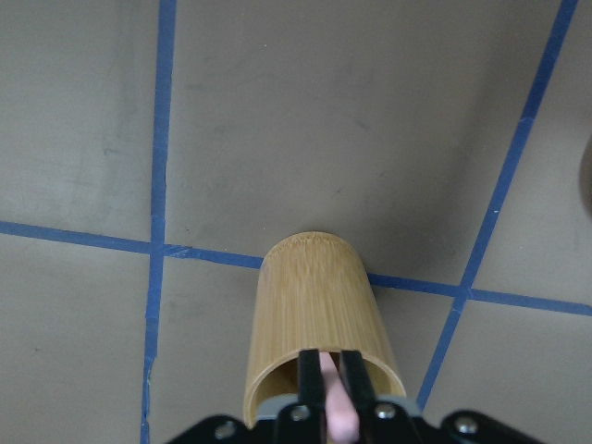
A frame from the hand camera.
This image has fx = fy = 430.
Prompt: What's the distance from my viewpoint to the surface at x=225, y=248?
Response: Estimated at 31.8 centimeters.

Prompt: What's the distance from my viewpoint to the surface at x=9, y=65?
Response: Estimated at 26.6 centimeters.

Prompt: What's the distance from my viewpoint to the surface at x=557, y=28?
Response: Estimated at 26.2 centimeters.

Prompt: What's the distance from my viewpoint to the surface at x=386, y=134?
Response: Estimated at 28.6 centimeters.

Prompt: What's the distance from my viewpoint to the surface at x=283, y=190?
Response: Estimated at 30.1 centimeters.

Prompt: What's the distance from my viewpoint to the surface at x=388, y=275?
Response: Estimated at 32.9 centimeters.

